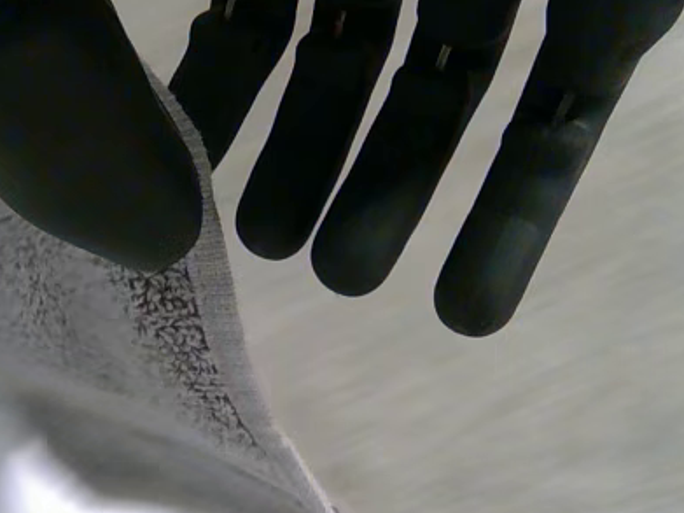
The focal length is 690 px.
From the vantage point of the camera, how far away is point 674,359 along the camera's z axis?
0.47 metres

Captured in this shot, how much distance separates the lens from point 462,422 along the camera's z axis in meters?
0.46

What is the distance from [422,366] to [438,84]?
0.34m

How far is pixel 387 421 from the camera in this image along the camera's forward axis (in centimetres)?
45.7

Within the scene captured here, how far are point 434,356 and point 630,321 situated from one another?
129 mm

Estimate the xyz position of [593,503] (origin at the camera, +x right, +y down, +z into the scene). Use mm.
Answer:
(168, 166, 470)

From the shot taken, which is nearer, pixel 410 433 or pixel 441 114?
pixel 441 114

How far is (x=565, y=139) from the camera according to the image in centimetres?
12.5

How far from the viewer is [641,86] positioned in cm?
46.3

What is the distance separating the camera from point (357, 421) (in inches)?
17.91

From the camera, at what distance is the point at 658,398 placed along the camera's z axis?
0.47 m

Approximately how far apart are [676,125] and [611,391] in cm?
17.4

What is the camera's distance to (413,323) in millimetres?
456

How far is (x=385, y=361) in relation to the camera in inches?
17.92

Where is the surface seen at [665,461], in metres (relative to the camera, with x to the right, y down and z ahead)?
(0.214, 0.137, 0.472)

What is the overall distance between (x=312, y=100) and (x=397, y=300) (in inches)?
12.84

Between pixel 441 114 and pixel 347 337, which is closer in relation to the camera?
pixel 441 114

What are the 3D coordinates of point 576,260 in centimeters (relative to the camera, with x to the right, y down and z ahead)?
(14.9, 0.3, 46.3)

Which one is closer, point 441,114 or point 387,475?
point 441,114

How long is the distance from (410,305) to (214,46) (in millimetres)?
338

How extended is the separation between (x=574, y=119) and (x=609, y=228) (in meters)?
0.36
